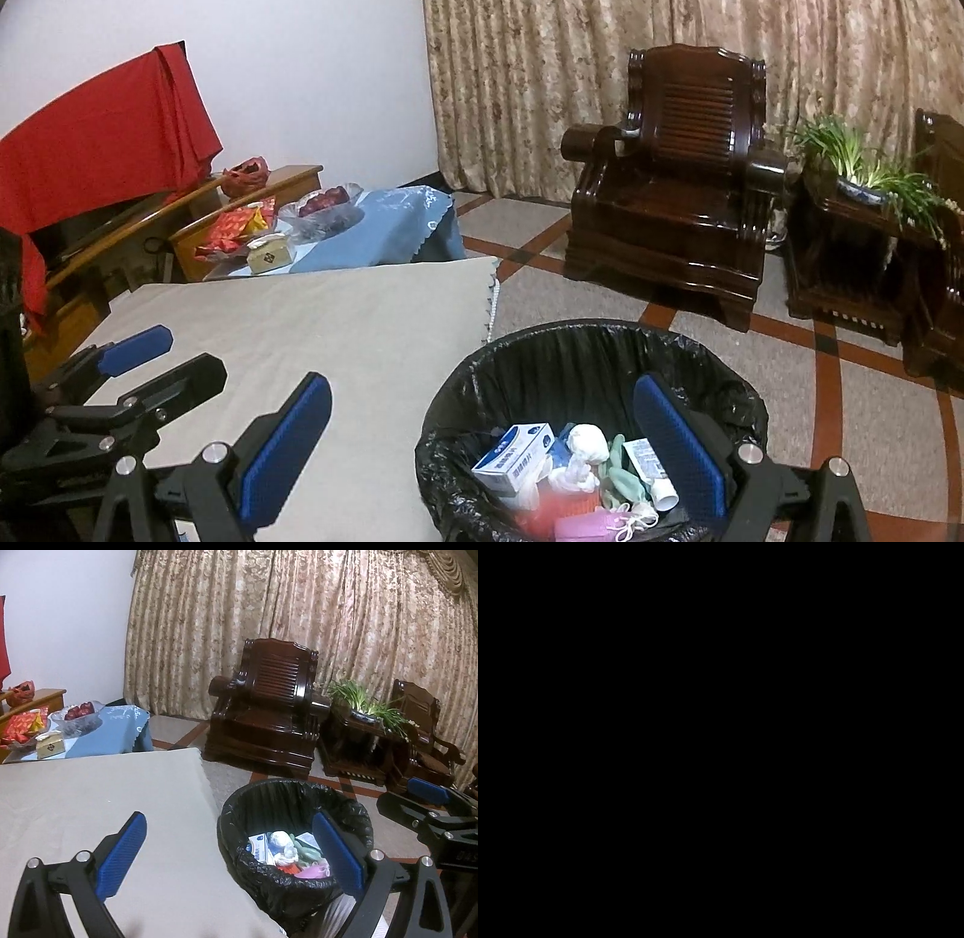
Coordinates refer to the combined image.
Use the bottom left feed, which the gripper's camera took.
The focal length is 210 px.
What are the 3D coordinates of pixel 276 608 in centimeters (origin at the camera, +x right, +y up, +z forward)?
(37.6, 132.6, 167.0)

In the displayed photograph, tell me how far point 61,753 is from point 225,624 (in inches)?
76.62

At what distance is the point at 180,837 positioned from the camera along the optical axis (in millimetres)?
363

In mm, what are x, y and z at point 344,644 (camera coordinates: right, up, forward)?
(1027, 975, 1647)

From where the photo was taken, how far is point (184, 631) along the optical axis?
199.5 cm

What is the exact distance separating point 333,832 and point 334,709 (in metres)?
1.807

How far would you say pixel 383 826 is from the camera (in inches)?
42.42

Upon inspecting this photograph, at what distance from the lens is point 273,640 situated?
1750mm

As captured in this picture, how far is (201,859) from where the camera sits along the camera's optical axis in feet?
1.071

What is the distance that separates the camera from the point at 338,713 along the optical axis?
155.3 cm

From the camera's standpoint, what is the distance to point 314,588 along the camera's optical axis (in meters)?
1.517

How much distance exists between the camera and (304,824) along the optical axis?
1.735ft

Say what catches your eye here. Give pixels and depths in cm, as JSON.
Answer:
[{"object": "black plastic bag", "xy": [263, 880], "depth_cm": 26.5}, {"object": "beige-clothed table", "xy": [78, 810], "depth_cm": 35.3}]

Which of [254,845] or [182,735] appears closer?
[254,845]

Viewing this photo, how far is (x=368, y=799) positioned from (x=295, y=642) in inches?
60.93

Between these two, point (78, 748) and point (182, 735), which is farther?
point (182, 735)

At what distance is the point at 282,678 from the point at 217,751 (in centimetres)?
89.0

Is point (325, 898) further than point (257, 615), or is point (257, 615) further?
point (257, 615)
